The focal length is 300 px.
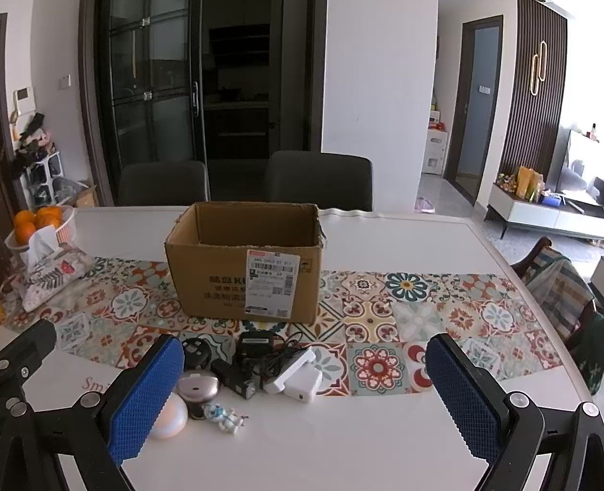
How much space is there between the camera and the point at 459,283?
0.59m

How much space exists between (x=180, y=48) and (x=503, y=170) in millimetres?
2828

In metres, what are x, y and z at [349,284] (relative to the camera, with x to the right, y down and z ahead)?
(0.094, 0.077, 0.583)

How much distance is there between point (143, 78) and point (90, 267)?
1509mm

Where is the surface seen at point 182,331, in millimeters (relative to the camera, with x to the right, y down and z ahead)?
(-203, 146, 463)

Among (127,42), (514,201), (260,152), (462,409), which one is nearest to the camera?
(462,409)

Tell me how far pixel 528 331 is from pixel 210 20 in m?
3.74

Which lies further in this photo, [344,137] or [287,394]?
[344,137]

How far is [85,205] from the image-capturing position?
5.497 feet

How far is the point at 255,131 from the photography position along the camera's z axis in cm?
338.5

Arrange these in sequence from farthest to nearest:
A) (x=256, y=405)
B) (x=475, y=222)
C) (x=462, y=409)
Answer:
(x=475, y=222)
(x=256, y=405)
(x=462, y=409)

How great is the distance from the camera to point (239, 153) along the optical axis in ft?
11.60

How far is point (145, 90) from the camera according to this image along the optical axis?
59.72 inches

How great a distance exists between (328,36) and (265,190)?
0.94m

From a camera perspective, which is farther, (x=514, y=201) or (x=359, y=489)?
(x=514, y=201)

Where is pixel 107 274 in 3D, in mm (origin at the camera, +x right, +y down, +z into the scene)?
(-451, 64, 582)

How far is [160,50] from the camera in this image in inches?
54.44

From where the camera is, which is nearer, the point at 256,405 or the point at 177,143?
the point at 256,405

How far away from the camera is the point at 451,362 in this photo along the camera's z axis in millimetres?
85

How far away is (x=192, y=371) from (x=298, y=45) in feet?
5.70

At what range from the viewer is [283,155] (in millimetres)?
1009

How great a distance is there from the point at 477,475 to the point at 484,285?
17.11 inches

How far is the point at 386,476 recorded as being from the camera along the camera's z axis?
0.27 metres
